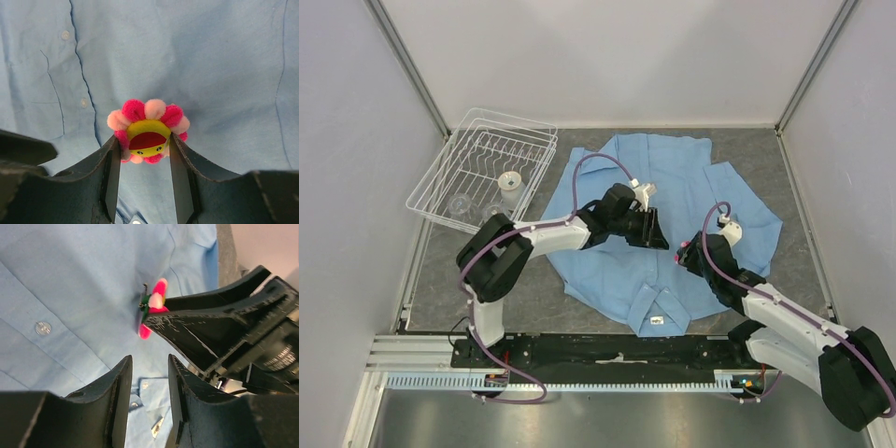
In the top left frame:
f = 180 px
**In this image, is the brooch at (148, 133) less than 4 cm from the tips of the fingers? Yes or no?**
yes

